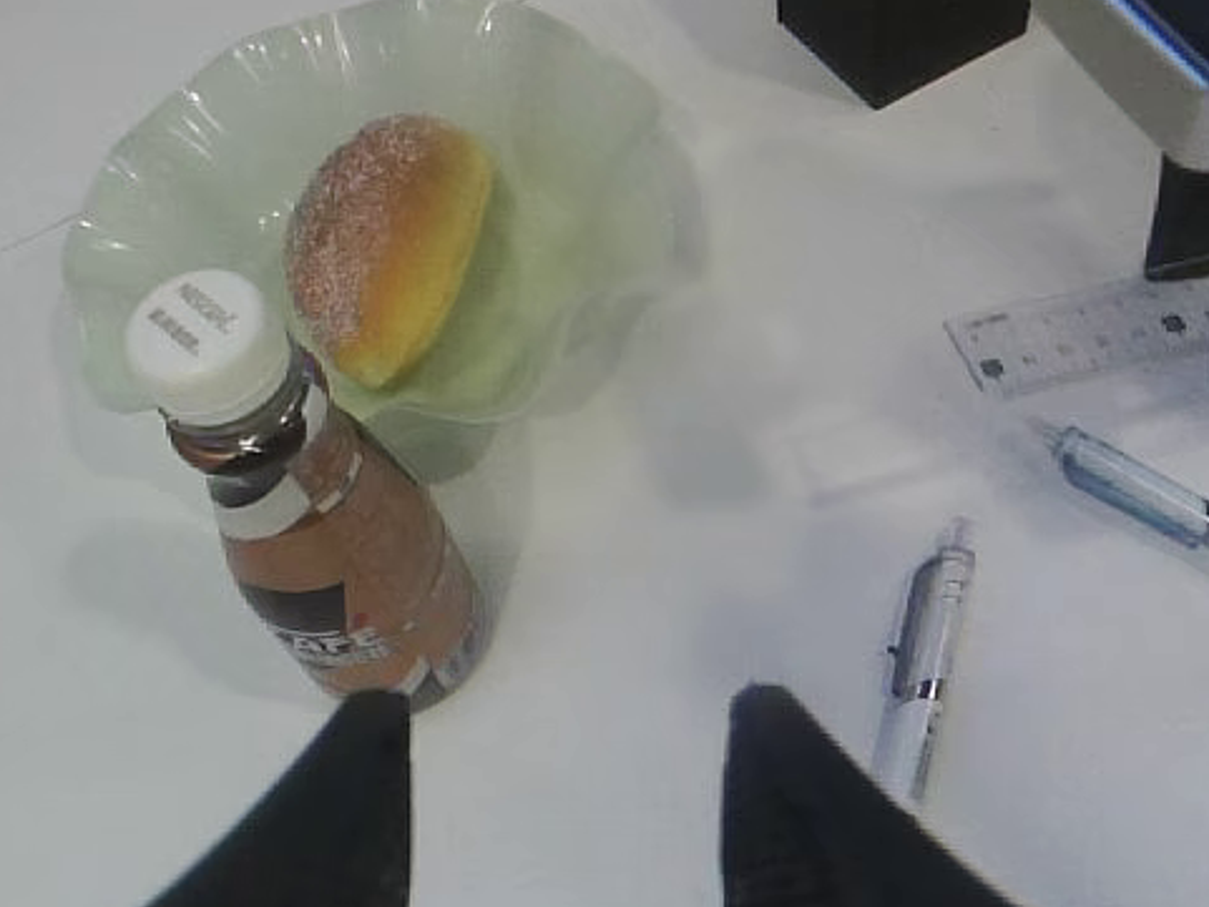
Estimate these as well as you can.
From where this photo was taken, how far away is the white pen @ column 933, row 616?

I'd estimate 35.9 cm.

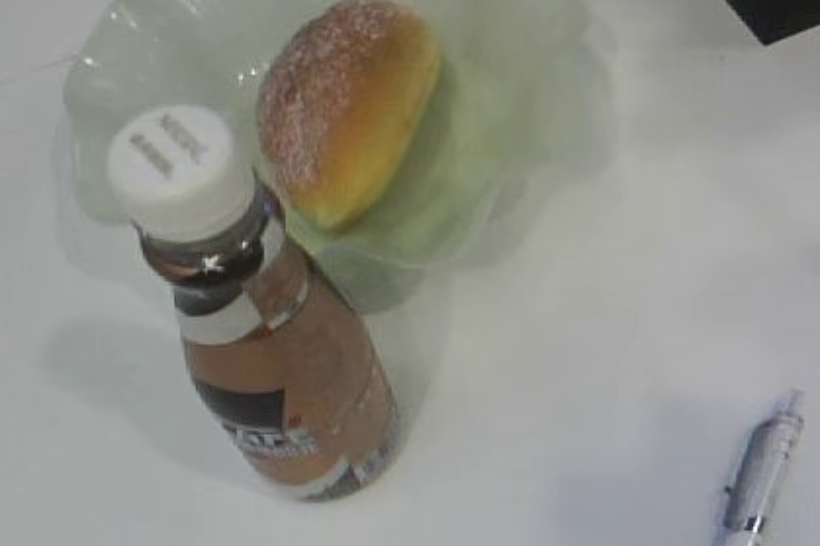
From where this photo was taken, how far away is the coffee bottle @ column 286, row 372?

I'd estimate 28.5 cm.

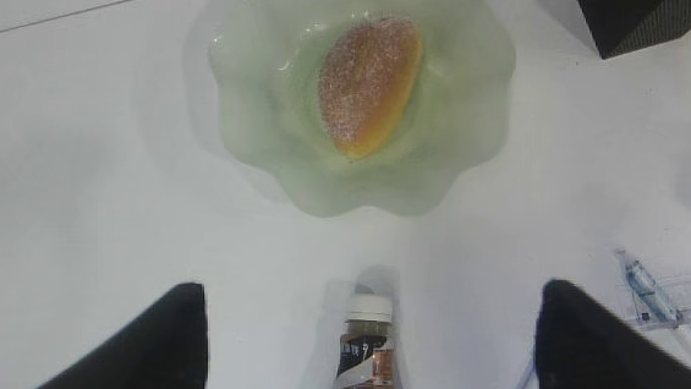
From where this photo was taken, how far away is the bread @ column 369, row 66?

I'd estimate 41.4 cm.

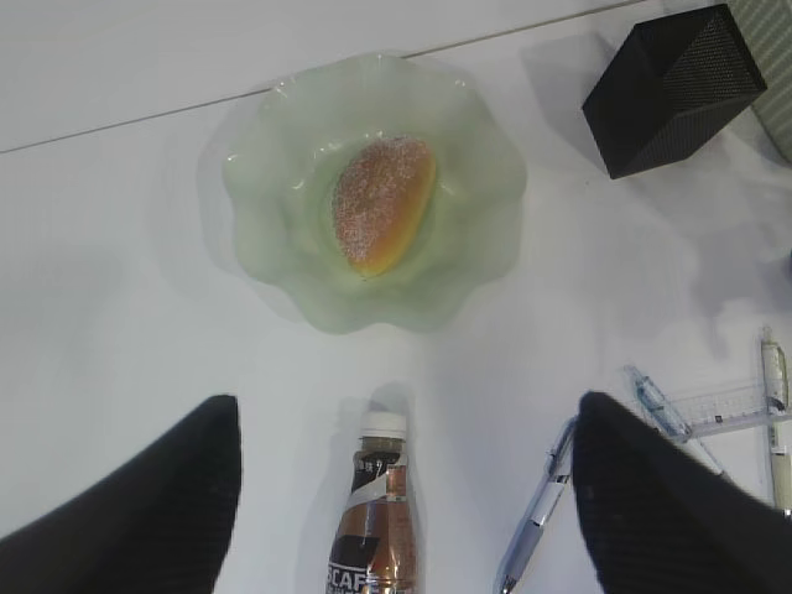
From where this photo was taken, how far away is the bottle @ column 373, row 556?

I'd estimate 37.8 cm.

